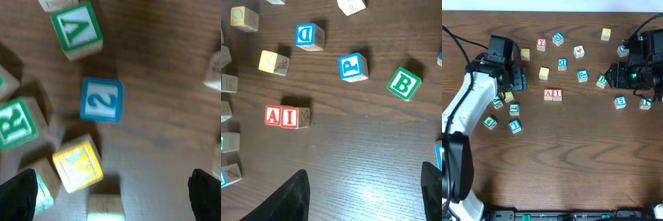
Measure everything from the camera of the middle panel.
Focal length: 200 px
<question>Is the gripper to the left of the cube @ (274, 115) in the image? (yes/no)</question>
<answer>No</answer>
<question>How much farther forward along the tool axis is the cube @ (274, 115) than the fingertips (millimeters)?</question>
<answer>191</answer>
